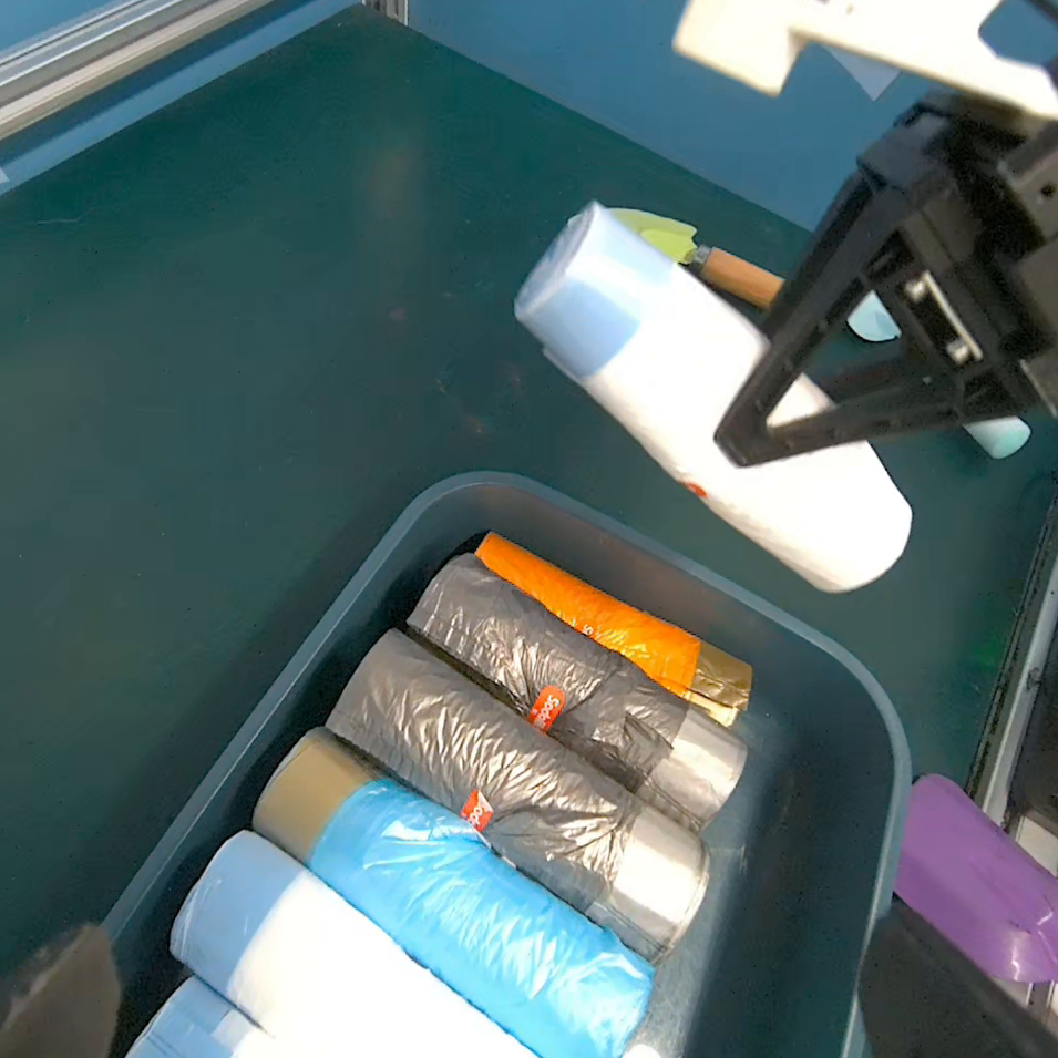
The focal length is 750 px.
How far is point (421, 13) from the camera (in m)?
0.71
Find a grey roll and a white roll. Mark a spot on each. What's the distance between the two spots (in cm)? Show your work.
Grey roll: at (601, 848), depth: about 27.1 cm
White roll: at (268, 935), depth: about 25.2 cm
Gap in the image plane: about 11.7 cm
Depth gap = 27.1 - 25.2 = 1.9 cm
Straight-line distance = sqrt(gap in the image plane^2 + depth gap^2) = sqrt(11.7^2 + 1.9^2) = 11.9 cm
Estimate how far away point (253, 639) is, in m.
0.39
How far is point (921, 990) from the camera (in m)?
0.08
